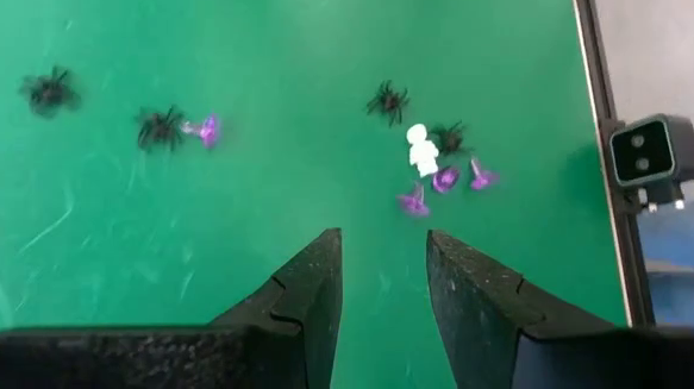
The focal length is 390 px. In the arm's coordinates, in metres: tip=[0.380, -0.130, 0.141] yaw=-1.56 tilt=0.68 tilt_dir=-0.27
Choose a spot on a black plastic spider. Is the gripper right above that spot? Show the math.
Black plastic spider: pixel (161, 125)
Spot straight below the gripper: (319, 274)
Error right in the picture ≈ -0.104 m
Error up in the picture ≈ 0.091 m
Picture right, in the arm's axes = (cos(yaw), sin(yaw)) = (cos(-1.56), sin(-1.56)) = (0.011, -1.000)
Picture up, in the arm's axes = (-sin(yaw), cos(yaw)) = (1.000, 0.011)
Move = error right · picture right + error up · picture up = -0.104 · (0.011, -1.000) + 0.091 · (1.000, 0.011) = (0.090, 0.105) m
New position = tip + move = (0.380, -0.130) + (0.090, 0.105) = (0.470, -0.025) m
Length of the move = √(0.090² + 0.105²) = 0.138 m
Lined up (within 0.02 m)? 0.138 ≥ 0.02, so no
